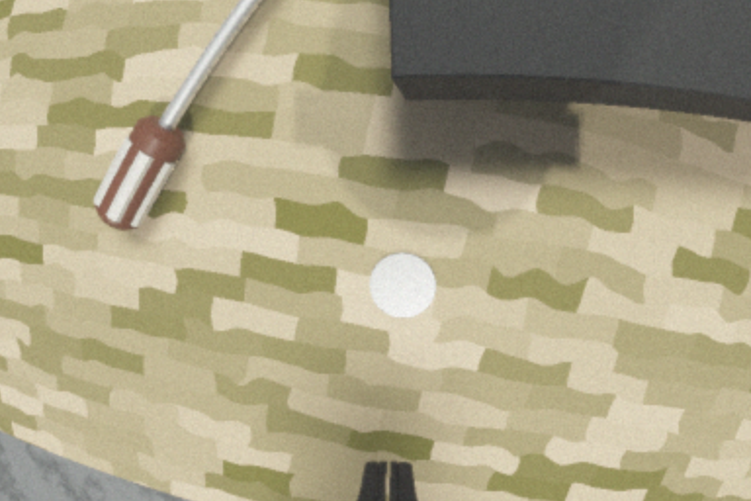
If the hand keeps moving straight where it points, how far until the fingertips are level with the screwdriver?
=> The approach depth from the fingertips to the screwdriver is about 7.9 cm.
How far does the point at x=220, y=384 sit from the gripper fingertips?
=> The straight-line distance between the gripper tips and the point at x=220, y=384 is 12.0 cm.
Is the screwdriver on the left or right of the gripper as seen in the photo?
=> The side of the gripper that the screwdriver is on is the left.
